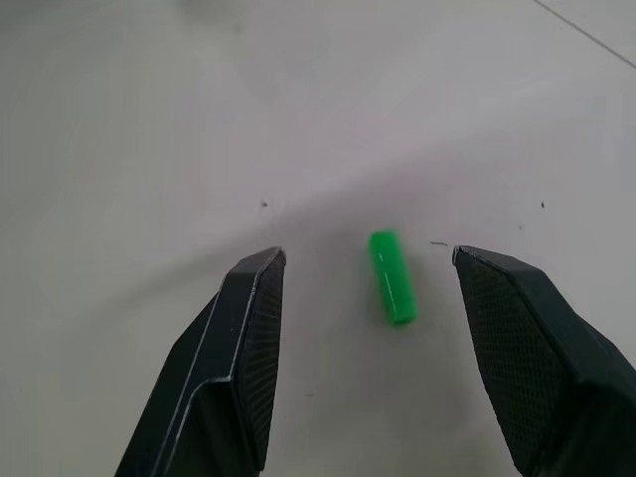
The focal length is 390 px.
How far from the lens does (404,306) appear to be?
0.118 m

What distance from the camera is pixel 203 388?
57 millimetres

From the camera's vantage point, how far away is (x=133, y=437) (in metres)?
0.054

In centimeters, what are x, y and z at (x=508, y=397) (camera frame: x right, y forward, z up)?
(3.6, 7.1, -2.9)

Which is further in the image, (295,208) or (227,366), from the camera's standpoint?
(295,208)

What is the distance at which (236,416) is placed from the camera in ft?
0.199

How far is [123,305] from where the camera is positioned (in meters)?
0.130

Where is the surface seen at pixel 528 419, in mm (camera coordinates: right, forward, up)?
(36, 65, -31)

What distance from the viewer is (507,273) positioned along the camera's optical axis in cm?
7.5

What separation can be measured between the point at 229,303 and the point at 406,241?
87 mm

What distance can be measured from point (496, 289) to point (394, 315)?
0.043 m

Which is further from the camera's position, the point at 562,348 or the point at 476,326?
the point at 476,326

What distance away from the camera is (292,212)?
15.1 centimetres

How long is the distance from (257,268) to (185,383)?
0.089ft

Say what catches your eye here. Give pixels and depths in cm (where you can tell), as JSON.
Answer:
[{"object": "pale desk", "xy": [138, 108]}, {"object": "small green marker cap", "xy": [391, 276], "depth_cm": 12.5}]

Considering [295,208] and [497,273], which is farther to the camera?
[295,208]

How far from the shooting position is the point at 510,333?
7.1 cm

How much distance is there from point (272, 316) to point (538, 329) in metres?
0.048
